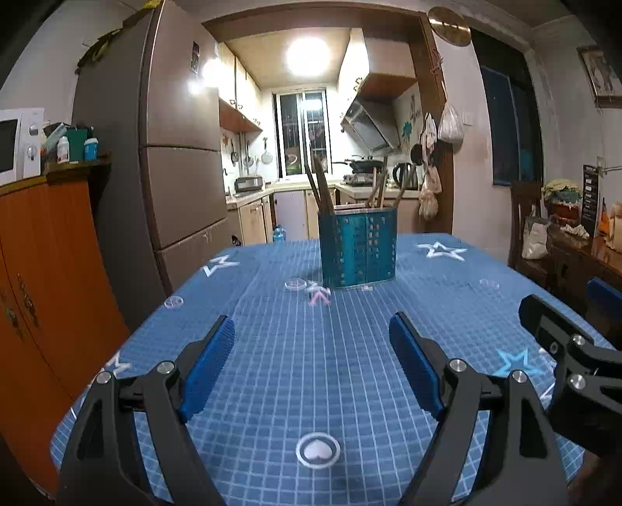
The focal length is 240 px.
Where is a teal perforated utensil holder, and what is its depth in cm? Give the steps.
Position in the image: (358, 247)
Edge pixels: (358, 208), (358, 285)
Span in pixels = 285 − 208 = 77 px
Physical span ≈ 13.9 cm
Distance = focal length × physical span / span in pixels = 240 × 13.9 / 77 = 43.3 cm
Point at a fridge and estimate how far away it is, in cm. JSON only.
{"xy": [170, 155], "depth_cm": 68.3}
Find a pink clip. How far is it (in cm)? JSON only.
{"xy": [319, 296], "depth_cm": 41.4}
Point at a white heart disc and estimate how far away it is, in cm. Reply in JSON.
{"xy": [318, 450], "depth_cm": 15.2}
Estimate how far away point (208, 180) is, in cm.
96.9
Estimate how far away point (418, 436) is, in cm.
14.8
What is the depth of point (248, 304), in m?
0.401
